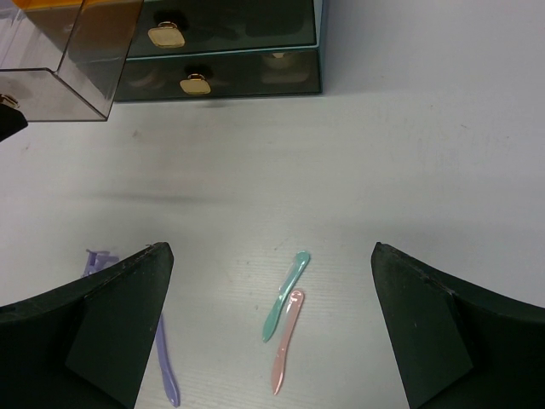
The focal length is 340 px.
the mint stick seen at column 284, row 296 camera range (mm): 367
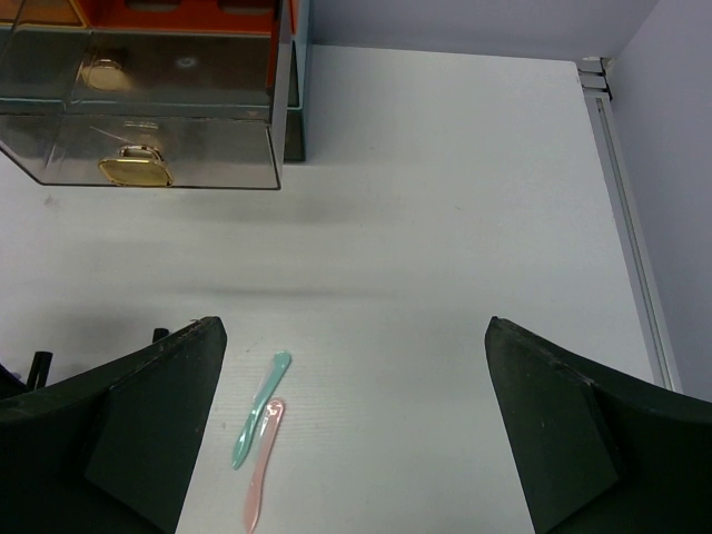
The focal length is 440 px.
the pink stick seen at column 263, row 462 camera range (mm): 368
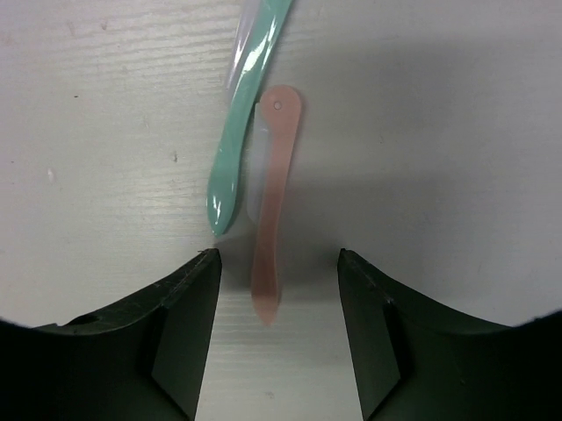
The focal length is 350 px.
pixel column 233, row 234 camera range (mm): 148
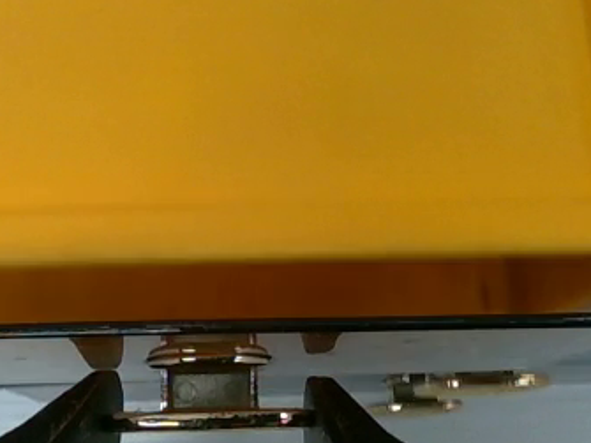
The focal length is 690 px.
pixel column 526, row 431 camera range (mm): 330
